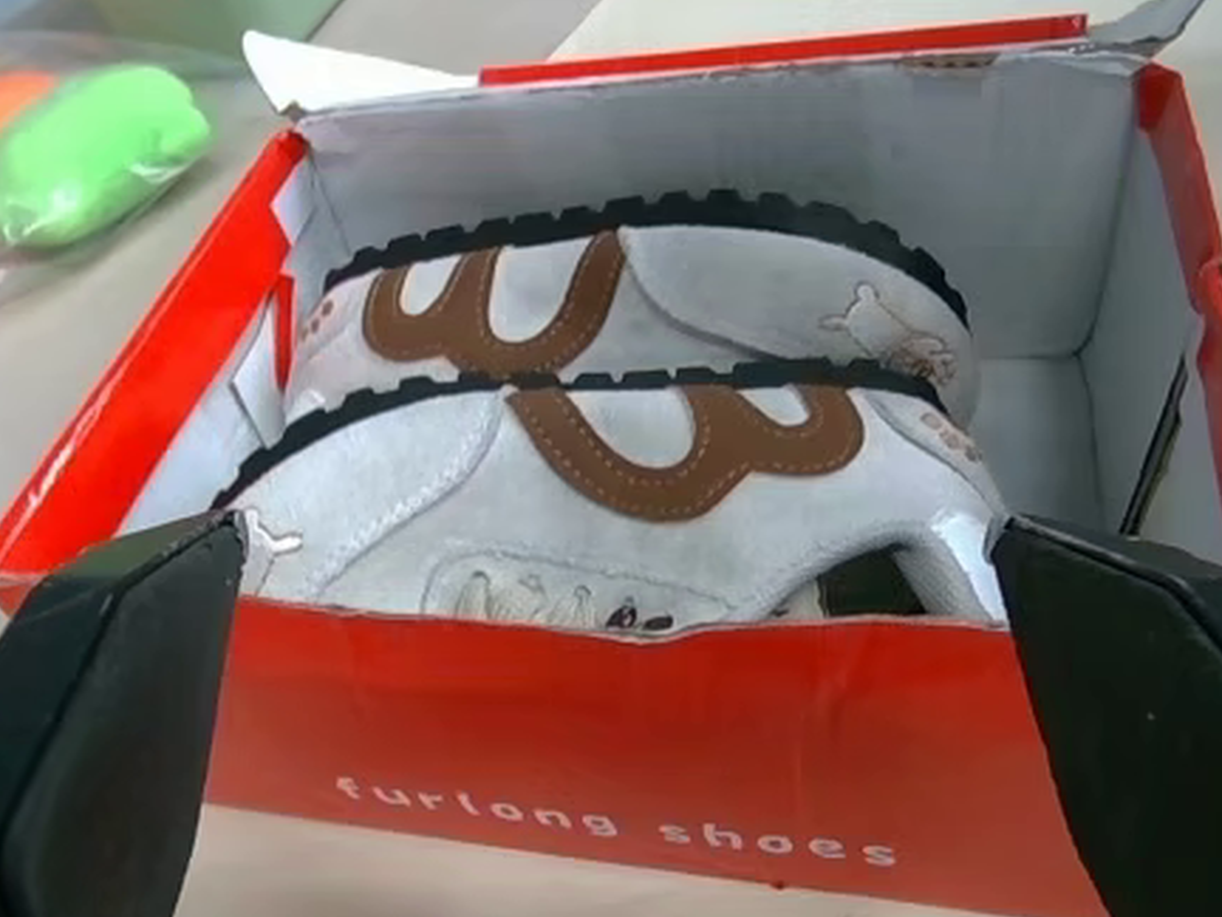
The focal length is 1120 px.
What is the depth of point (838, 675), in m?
0.14
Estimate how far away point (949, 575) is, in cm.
16.9
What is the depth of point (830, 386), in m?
0.19
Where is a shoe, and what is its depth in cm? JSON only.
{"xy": [719, 281], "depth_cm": 21.7}
